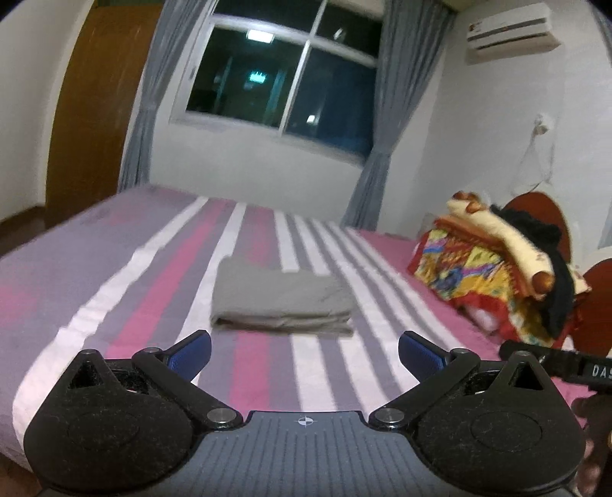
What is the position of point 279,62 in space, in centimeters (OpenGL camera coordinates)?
(-22.9, 155.9, -182.5)

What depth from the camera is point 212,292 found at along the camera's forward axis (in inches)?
23.32

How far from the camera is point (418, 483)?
0.038 metres

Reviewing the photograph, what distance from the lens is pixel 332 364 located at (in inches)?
19.23

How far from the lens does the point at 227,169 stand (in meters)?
2.027

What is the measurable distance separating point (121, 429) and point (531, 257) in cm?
96.5

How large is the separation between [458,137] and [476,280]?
1.469 meters

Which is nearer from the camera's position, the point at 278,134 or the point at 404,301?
the point at 404,301

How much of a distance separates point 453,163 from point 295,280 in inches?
68.55

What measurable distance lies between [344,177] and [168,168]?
4.598 feet

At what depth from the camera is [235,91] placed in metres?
1.856

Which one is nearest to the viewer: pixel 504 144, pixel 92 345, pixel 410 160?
pixel 92 345

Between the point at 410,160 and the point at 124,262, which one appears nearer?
the point at 124,262

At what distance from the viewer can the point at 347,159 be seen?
220.0 cm

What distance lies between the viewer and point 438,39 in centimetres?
175.5

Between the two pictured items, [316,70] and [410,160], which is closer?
[316,70]

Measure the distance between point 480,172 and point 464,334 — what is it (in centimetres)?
129.5

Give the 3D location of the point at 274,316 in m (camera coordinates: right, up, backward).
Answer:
(-0.065, -0.100, -0.530)

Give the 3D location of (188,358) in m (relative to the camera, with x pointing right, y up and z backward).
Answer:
(-0.049, -0.039, -0.105)

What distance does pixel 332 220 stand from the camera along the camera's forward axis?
7.724ft

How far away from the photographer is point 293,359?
18.51 inches

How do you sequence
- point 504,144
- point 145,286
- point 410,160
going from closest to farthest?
1. point 145,286
2. point 504,144
3. point 410,160

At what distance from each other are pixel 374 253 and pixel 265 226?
487 millimetres
